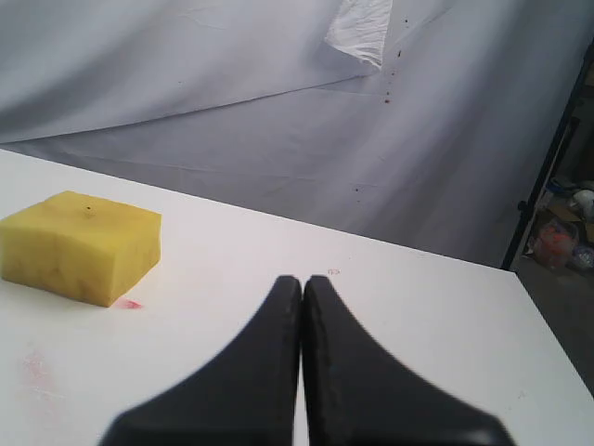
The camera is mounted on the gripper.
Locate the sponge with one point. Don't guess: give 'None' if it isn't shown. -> column 78, row 246
